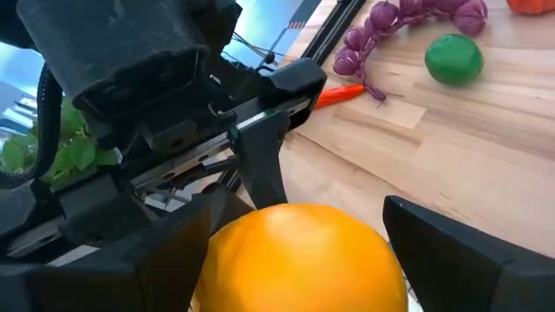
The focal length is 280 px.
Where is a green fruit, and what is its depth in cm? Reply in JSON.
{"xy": [453, 55], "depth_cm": 39.4}
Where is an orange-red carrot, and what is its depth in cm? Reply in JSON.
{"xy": [334, 95], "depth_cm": 58.1}
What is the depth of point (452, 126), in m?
0.409
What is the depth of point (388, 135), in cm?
47.5
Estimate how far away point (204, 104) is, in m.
0.138
